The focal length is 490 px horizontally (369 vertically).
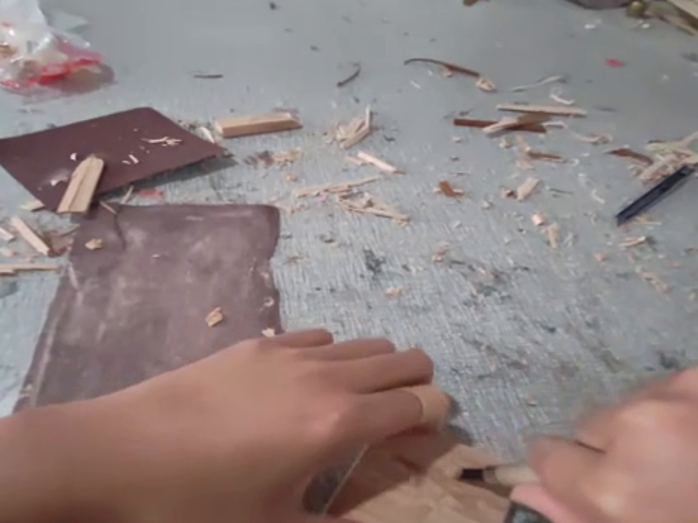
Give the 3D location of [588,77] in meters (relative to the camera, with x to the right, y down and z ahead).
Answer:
(0.265, -0.268, 0.586)

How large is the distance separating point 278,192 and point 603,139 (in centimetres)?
32.7

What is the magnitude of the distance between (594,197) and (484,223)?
0.371 feet

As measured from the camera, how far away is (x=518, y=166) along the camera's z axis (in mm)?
435

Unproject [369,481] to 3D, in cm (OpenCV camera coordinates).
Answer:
(0.9, 12.8, 19.8)

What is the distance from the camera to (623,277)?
1.130 feet

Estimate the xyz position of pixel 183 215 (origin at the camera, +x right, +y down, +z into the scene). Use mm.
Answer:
(-113, -40, 335)

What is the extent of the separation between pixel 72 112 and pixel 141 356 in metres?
0.31

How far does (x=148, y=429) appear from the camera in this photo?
0.481 ft

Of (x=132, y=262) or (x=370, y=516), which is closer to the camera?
(x=370, y=516)

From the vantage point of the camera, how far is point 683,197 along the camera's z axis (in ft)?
1.40

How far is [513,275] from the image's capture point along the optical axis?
0.33 m

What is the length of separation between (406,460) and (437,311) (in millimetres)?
124

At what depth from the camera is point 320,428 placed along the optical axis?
0.15 m

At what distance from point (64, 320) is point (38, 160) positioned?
0.618ft

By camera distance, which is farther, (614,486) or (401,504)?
(401,504)

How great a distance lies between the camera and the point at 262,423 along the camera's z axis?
0.15m

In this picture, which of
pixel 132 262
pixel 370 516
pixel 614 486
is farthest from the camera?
pixel 132 262

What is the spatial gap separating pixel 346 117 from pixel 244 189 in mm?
156

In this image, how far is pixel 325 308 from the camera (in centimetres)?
29.0

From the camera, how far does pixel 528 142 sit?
1.530 ft

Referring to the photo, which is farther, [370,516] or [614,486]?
[370,516]

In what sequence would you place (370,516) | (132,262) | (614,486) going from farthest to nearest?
(132,262)
(370,516)
(614,486)
